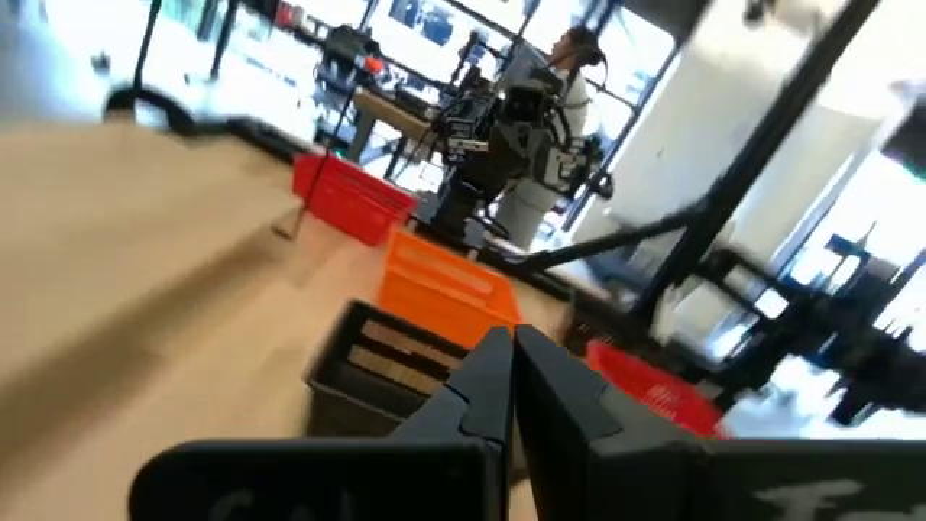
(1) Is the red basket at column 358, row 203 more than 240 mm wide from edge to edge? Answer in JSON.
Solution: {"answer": false}
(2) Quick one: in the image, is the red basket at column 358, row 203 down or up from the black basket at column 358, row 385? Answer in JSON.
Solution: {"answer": "up"}
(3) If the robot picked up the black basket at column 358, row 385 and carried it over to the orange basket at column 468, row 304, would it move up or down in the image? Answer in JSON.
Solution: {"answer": "up"}
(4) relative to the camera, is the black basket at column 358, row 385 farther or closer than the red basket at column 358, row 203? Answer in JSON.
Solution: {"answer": "closer"}
